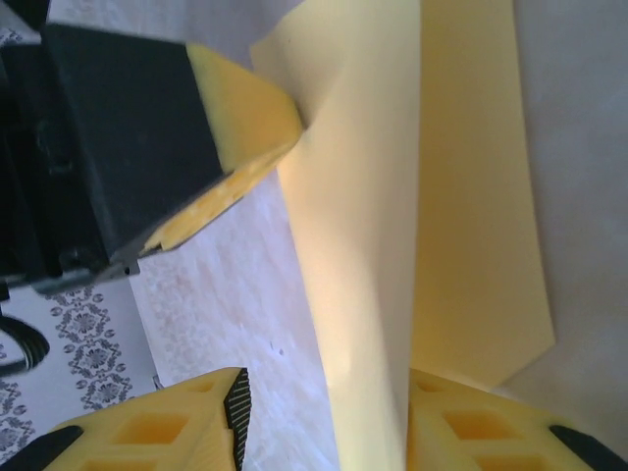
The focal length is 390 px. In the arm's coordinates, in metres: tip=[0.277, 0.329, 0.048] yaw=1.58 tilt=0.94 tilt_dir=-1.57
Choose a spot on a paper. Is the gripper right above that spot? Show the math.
Paper: at (343, 54)
Spot straight below the gripper: (415, 329)
Error right in the image ≈ -0.035 m
Error up in the image ≈ 0.072 m
Image right, in the arm's axes = (cos(yaw), sin(yaw)) = (cos(1.58), sin(1.58)) = (-0.009, 1.000)
Image up, in the arm's axes = (-sin(yaw), cos(yaw)) = (-1.000, -0.009)
Move = error right × image right + error up × image up = -0.035 × (-0.009, 1.000) + 0.072 × (-1.000, -0.009) = (-0.072, -0.036) m
Goal = tip + move = (0.277, 0.329) + (-0.072, -0.036) = (0.205, 0.293) m
Distance to move = √((-0.072)² + (-0.036)²) = 0.080 m
Lined up (within 0.02 m)? 0.080 ≥ 0.02, so no
